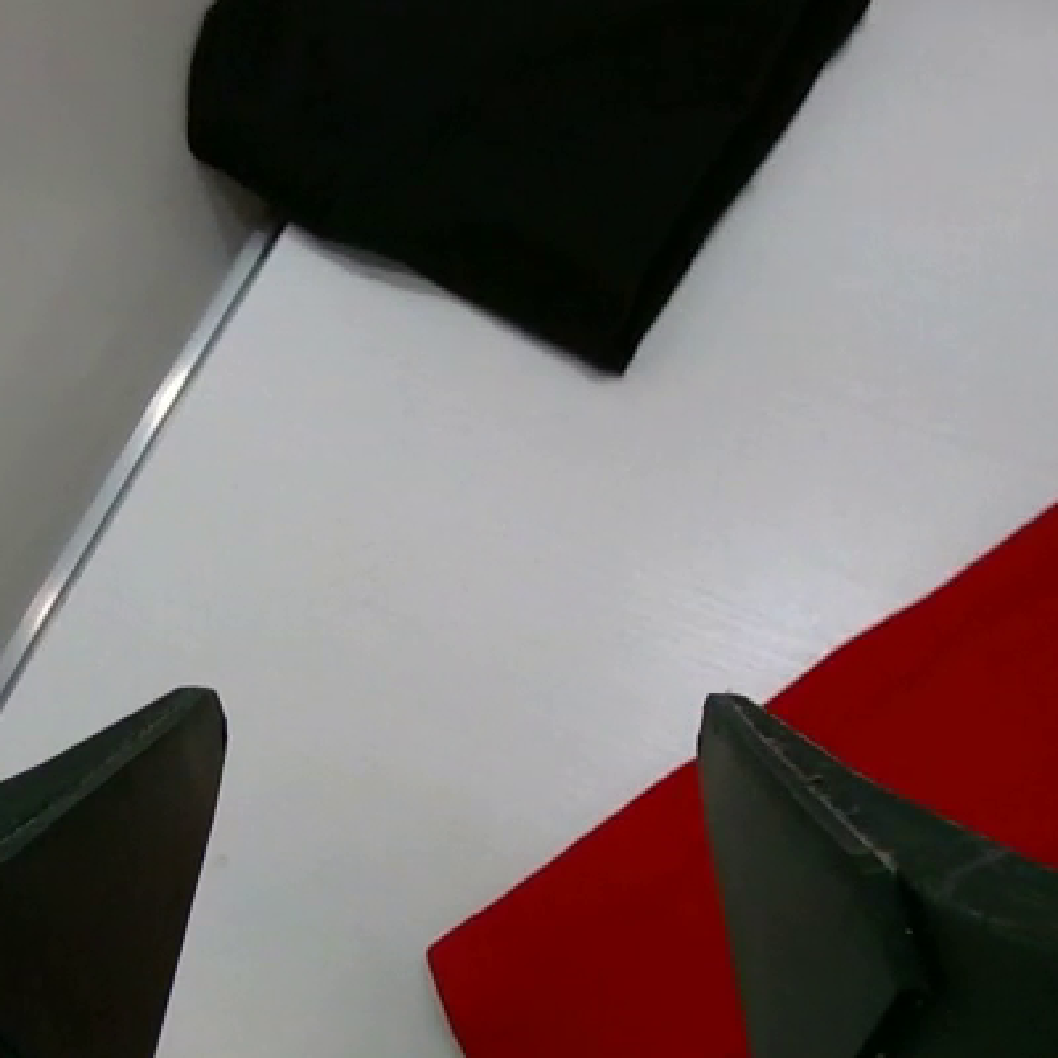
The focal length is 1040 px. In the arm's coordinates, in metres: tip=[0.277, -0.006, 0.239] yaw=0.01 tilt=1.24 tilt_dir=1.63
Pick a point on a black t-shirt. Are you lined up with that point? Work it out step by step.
Black t-shirt: pixel (514, 112)
Where the gripper would land if it went straight down: (584, 872)
Error right in the image ≈ -0.018 m
Error up in the image ≈ 0.305 m
Image right, in the arm's axes = (cos(yaw), sin(yaw)) = (cos(0.01), sin(0.01)) = (1.000, 0.010)
Image up, in the arm's axes = (-sin(yaw), cos(yaw)) = (-0.010, 1.000)
Move = error right × image right + error up × image up = -0.018 × (1.000, 0.010) + 0.305 × (-0.010, 1.000) = (-0.021, 0.305) m
New position = tip + move = (0.277, -0.006) + (-0.021, 0.305) = (0.256, 0.299) m
Length of the move = √((-0.021)² + 0.305²) = 0.306 m
Lined up (within 0.02 m)? 0.306 ≥ 0.02, so no
